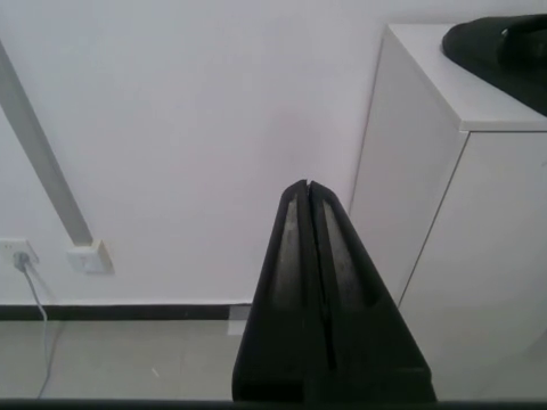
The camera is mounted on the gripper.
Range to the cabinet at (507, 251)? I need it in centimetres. About 42.4 cm.
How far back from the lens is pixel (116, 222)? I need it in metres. About 0.777 m.
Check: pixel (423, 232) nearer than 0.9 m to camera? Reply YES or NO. YES.
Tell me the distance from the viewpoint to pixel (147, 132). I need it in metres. About 0.637 m.
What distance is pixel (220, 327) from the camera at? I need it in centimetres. About 99.7 cm.
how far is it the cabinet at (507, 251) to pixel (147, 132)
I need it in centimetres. About 55.6 cm.
